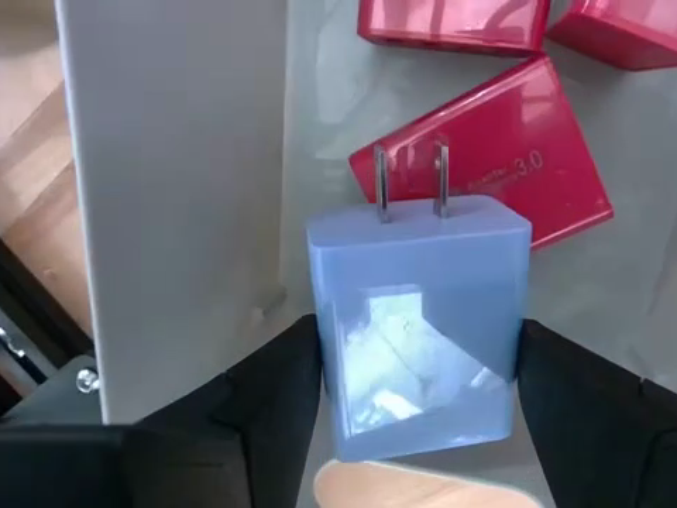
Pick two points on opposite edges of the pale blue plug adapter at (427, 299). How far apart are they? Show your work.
True size ≈ 4.3 cm
Endpoints: (316, 311), (525, 290)
Apparent size = √((525 - 316)² + (311 - 290)²) = 210 px
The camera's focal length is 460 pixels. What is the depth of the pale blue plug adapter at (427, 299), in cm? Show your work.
Depth = focal length · true size / apparent size = 460 · 4.3 / 210 = 9.4 cm
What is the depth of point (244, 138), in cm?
12.5
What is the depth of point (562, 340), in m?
0.09
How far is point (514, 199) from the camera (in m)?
0.11
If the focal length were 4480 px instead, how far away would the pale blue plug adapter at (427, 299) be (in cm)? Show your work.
Depth = focal length · true size / apparent size = 4480 · 4.3 / 210 = 91.7 cm
